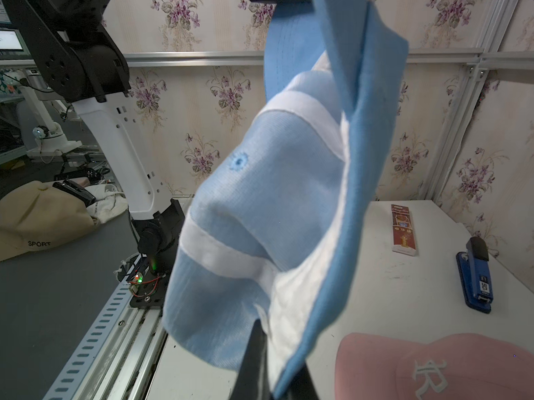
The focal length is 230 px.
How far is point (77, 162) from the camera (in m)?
1.05
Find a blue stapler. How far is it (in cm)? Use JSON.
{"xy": [473, 259], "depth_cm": 47.0}
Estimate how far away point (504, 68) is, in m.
0.51
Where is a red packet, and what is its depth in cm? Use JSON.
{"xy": [403, 227], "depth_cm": 61.1}
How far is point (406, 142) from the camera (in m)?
0.70
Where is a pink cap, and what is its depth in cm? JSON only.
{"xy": [470, 369], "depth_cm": 25.3}
